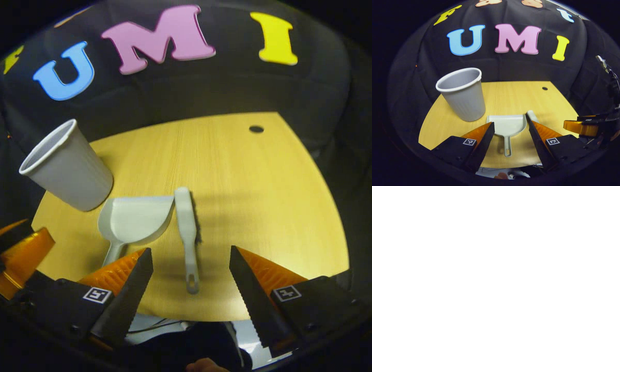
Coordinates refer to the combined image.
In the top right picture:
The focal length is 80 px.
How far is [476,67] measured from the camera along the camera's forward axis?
1.735 ft

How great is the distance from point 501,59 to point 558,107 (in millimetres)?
488

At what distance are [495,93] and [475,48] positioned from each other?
0.344 m

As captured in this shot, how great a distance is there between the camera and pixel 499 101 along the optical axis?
0.453 m

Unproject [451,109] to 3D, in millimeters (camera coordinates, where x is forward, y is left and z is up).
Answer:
(436, 271, -107)

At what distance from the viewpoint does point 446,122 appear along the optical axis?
1.160 ft

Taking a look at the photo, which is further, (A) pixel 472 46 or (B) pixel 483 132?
(A) pixel 472 46

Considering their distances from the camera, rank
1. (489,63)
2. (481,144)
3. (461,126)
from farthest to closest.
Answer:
1. (489,63)
2. (461,126)
3. (481,144)

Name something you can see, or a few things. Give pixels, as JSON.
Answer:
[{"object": "grey ribbed garbage bin", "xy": [462, 94]}]

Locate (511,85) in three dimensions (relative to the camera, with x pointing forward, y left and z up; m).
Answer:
(0.572, -0.111, 0.061)

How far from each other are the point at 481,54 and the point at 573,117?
2.303 ft

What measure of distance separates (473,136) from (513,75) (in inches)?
22.00

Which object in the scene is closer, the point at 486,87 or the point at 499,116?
the point at 499,116

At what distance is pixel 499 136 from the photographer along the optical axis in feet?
0.911

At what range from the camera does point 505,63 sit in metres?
0.517

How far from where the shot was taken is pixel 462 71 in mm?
327

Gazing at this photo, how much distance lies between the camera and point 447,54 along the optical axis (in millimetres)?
435

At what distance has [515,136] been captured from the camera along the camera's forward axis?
27.4cm
